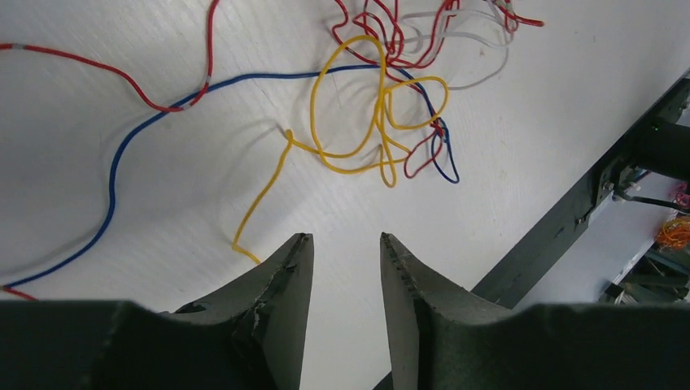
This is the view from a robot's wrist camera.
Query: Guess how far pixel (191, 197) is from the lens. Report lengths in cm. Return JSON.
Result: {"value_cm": 15.7}
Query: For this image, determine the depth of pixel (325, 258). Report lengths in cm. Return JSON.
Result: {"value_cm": 22.2}
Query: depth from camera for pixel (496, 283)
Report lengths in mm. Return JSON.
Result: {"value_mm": 398}
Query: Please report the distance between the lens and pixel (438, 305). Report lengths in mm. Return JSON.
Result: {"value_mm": 73}
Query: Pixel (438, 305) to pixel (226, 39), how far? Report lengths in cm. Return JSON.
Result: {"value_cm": 12.5}
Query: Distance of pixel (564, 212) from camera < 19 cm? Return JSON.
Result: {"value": false}
